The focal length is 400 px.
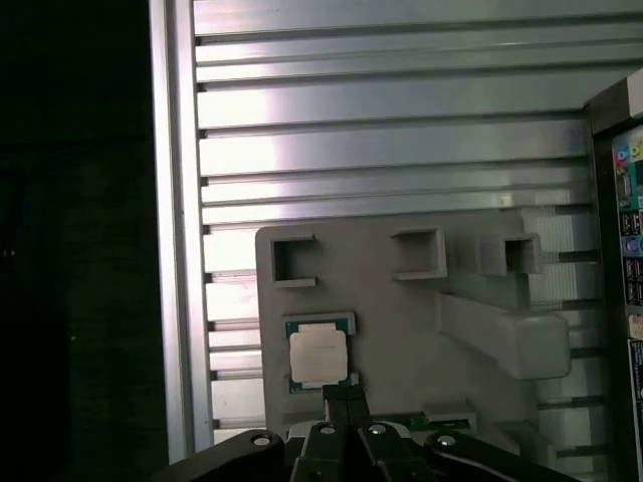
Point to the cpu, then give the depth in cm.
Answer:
[319,354], 30.4 cm

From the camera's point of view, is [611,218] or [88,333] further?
[88,333]

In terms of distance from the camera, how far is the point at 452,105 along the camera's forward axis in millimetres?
332

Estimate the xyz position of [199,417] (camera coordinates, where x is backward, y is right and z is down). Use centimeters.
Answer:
(-32.5, -9.8, 14.1)

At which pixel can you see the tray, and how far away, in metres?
[403, 311], 0.320 metres

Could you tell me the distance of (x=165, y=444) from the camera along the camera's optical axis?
1136 mm

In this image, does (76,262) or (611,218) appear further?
(76,262)

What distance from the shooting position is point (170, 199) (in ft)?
1.08

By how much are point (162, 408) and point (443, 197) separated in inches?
43.64

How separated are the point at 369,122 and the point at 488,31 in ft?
0.42

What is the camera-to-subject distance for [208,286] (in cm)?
32.8

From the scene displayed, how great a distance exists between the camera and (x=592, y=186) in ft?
1.06

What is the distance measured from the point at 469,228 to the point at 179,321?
9.81 inches

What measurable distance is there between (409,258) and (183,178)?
197 mm

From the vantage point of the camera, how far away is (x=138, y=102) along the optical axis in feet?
3.84

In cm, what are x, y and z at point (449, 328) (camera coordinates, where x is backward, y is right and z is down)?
(-29.7, 9.7, 6.3)

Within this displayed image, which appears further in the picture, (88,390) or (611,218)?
(88,390)

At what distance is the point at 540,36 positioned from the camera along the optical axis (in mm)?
333

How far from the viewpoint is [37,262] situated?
1166mm
